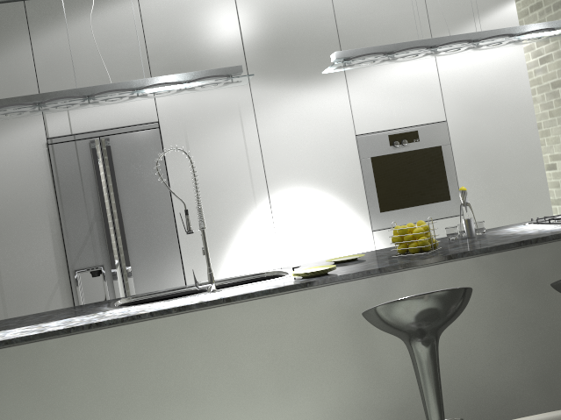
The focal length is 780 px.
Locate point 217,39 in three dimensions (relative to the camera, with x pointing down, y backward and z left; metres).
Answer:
(-1.20, -5.42, 0.44)

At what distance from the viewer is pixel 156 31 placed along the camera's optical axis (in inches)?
210

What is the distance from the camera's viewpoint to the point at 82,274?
530 centimetres

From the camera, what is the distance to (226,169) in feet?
17.8

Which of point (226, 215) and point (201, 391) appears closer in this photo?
point (201, 391)

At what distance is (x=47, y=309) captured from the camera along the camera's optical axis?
519 cm

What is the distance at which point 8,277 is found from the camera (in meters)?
5.14

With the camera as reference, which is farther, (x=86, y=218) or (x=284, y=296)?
(x=86, y=218)

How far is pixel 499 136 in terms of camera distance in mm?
5796

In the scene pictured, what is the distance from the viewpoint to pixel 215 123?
17.7ft

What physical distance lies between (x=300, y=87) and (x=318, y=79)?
5.6 inches

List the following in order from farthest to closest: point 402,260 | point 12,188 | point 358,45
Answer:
point 358,45, point 12,188, point 402,260

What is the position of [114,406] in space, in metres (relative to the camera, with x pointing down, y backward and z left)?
(0.86, -3.41, 0.72)

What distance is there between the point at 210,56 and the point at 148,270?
154 cm

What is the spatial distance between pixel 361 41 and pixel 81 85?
2.01m

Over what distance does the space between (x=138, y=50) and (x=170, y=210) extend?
3.70 feet

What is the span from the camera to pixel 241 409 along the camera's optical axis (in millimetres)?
3511

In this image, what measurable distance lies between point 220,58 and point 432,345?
295 centimetres

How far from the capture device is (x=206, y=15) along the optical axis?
5.41 metres

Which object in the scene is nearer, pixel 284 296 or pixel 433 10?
pixel 284 296

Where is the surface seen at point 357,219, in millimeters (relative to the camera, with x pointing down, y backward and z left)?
(68, -5589, -552)

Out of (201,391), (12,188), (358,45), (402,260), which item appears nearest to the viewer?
(201,391)

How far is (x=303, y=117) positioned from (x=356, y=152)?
0.45 meters
